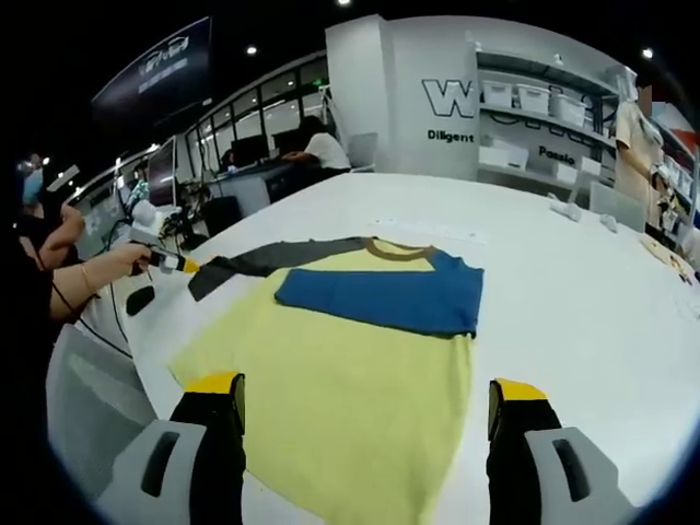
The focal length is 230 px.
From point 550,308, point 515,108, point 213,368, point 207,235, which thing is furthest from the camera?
point 207,235

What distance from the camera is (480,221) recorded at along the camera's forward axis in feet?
1.745

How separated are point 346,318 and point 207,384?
225 mm

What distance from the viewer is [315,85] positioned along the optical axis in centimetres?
267.8

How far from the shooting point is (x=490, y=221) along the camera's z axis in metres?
0.530

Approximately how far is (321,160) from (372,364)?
2197 mm

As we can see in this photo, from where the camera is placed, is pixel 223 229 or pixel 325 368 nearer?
pixel 325 368

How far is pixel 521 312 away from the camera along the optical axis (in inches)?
10.73

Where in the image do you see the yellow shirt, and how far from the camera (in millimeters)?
[350,383], 223 millimeters

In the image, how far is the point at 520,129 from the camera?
165.9 centimetres

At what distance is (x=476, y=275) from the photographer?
341 millimetres

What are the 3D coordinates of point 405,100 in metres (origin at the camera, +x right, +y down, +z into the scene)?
(0.477, -1.981, 2.045)

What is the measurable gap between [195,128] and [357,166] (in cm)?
531.9

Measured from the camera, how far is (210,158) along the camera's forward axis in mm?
4223

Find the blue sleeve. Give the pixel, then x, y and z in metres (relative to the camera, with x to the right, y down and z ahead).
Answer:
[383,298], at (0.029, 0.034, 0.324)

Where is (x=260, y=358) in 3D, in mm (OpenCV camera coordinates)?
(-127, 105, 254)

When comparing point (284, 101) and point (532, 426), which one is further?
point (284, 101)

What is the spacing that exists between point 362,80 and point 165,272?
2629mm

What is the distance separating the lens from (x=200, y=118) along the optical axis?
143.00 inches
